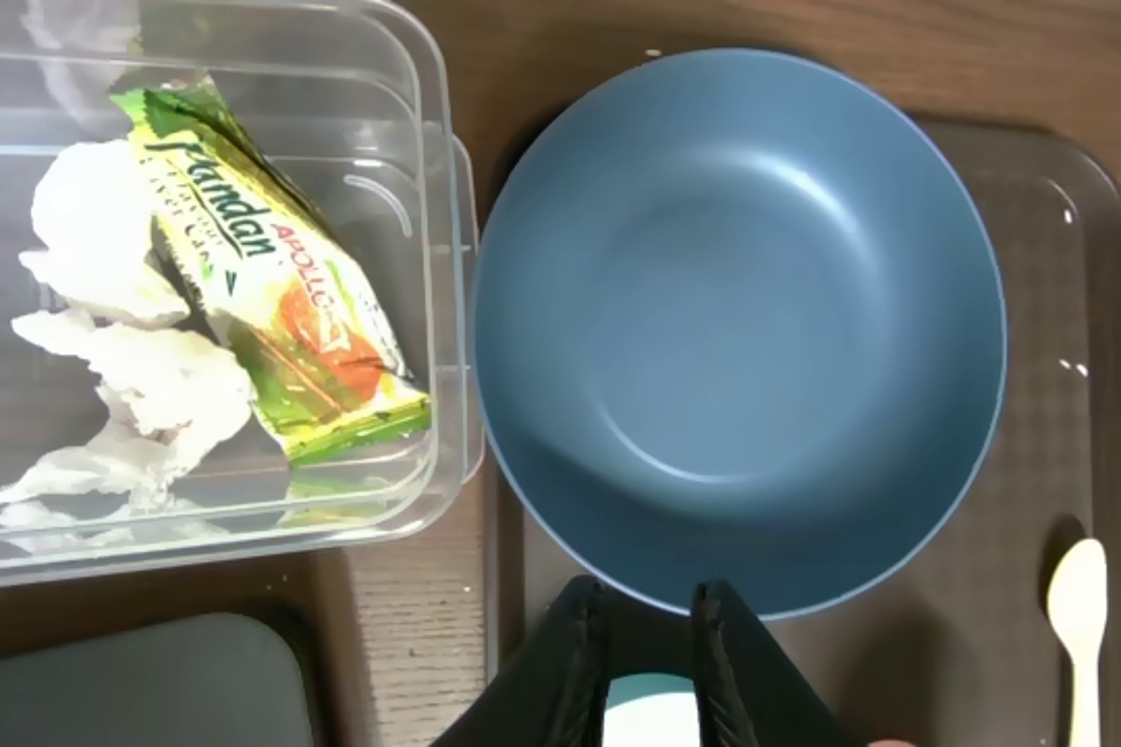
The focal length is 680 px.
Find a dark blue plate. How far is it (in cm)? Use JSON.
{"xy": [740, 308], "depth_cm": 28.6}
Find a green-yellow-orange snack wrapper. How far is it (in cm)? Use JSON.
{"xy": [279, 287], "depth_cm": 23.0}
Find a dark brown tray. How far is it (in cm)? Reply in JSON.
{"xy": [928, 660], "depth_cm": 30.5}
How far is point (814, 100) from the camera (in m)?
0.259
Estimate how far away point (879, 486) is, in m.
0.276
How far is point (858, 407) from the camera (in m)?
0.296
